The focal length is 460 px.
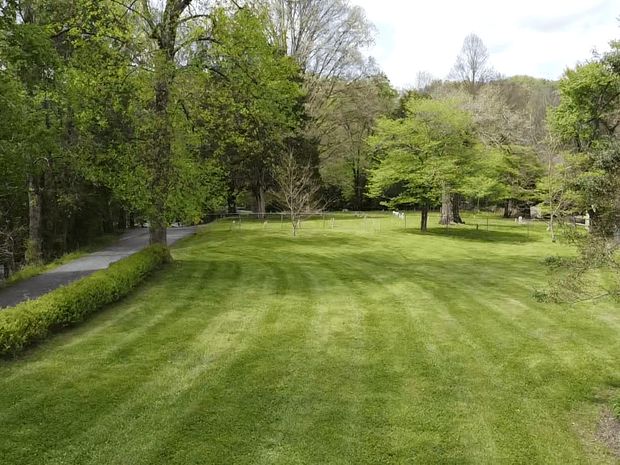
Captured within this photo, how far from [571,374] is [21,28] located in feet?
51.3

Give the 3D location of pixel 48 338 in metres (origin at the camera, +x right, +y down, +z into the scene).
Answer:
(-4.43, 1.79, 7.56)

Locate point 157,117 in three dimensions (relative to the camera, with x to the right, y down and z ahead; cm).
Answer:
(-462, -348, 1368)

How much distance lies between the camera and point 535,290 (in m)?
6.25

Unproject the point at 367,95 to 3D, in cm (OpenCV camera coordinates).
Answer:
(519, -1261, 4278)

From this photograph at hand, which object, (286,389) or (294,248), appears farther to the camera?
(294,248)

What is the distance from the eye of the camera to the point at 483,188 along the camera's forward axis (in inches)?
1110

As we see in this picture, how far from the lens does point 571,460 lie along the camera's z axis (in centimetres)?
468

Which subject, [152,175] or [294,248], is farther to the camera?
[294,248]

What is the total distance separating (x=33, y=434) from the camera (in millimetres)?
4596

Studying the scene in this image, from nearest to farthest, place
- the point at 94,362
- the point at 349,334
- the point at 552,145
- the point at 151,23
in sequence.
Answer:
the point at 94,362 → the point at 349,334 → the point at 151,23 → the point at 552,145

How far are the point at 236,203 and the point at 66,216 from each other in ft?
74.3

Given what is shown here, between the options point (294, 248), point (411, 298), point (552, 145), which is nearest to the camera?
point (411, 298)

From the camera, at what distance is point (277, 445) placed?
4.71 meters

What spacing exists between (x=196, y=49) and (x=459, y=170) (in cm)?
1795

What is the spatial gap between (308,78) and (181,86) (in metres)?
24.3

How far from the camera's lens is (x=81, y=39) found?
1391 cm

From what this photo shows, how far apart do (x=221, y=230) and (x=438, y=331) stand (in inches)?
896

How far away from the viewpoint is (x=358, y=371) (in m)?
6.75

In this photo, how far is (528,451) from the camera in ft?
15.8

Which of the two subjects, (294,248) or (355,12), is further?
(355,12)

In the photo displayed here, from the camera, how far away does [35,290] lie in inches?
460

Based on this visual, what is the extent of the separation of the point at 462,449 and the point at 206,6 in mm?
15276
